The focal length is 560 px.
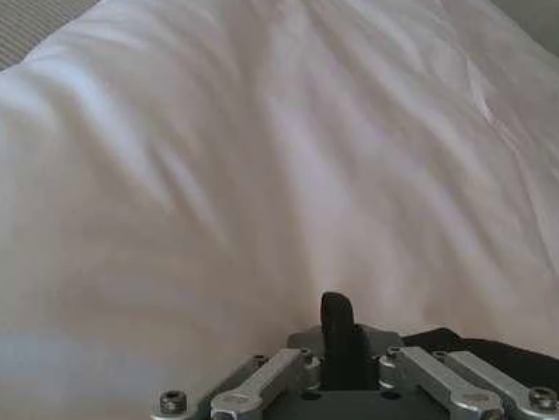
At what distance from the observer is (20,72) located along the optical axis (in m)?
0.246

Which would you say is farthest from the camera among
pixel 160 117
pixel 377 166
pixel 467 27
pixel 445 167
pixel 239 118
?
pixel 467 27

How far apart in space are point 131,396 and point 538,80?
80.5 centimetres

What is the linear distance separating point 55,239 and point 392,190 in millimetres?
190

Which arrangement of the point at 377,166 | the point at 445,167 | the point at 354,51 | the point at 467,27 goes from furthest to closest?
the point at 467,27
the point at 354,51
the point at 445,167
the point at 377,166

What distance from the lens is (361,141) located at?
32.6cm

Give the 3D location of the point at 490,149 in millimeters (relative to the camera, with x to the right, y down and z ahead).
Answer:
(157, -45, 404)

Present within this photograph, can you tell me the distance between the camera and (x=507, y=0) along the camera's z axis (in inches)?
122.38

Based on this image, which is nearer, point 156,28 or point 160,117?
point 160,117

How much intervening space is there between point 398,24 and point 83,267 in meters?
0.509

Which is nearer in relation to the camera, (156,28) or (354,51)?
(156,28)

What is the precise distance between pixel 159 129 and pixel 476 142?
26.1 cm

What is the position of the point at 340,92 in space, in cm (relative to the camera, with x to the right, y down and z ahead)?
(4.0, -7.7, 36.0)

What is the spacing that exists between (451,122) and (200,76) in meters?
0.216

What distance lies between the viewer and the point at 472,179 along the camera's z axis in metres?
0.360

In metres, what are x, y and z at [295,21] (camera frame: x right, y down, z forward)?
(0.013, -0.141, 0.417)

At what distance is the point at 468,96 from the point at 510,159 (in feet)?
0.449

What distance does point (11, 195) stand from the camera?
169 mm

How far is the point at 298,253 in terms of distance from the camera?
0.218 meters

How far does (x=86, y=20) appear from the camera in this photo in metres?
0.305

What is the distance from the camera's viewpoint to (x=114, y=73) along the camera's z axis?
25.0 centimetres

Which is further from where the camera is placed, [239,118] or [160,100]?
[239,118]

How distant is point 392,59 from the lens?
0.487 meters
